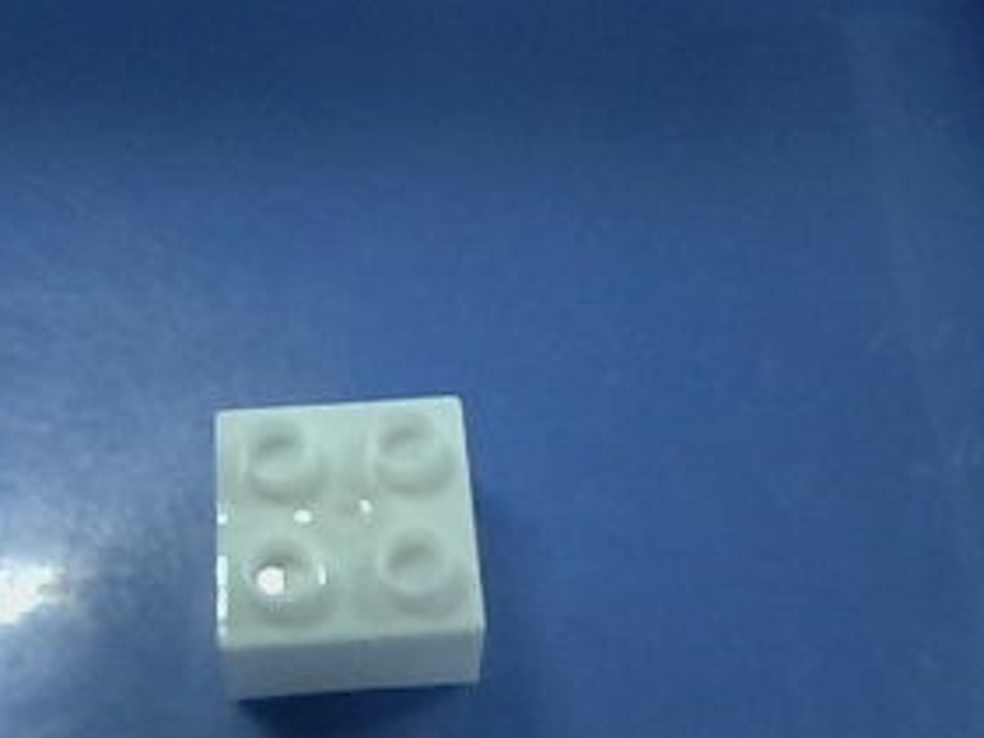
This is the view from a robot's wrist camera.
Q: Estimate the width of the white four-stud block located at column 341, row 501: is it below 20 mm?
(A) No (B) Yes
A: A
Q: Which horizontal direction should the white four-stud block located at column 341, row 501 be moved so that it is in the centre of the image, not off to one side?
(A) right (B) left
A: A
